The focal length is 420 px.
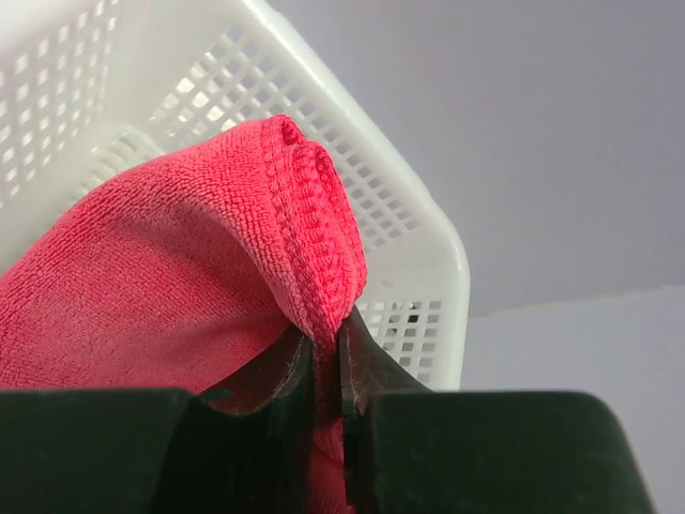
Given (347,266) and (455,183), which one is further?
(455,183)

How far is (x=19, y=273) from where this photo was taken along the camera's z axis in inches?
4.68

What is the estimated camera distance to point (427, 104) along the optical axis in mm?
263

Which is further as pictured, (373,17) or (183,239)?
(373,17)

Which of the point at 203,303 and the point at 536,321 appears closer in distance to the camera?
the point at 203,303

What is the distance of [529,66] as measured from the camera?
0.23 meters

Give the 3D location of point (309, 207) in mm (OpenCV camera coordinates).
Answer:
(-9, -14, 113)

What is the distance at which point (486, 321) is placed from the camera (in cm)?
38.9

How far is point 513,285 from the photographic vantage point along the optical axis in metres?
0.35

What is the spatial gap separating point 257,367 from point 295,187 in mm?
49

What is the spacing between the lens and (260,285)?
12.7 centimetres

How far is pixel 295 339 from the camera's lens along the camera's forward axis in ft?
0.35

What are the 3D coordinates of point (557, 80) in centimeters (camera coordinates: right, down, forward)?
(11.5, -9.7, 22.7)

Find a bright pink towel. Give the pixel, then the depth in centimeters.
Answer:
[162,278], 12.9 centimeters

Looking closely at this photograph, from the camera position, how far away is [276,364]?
0.297 ft

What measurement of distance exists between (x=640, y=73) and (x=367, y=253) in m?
0.19

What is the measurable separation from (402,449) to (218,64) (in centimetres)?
22.8

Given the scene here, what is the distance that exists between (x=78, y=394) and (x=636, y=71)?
0.877 ft
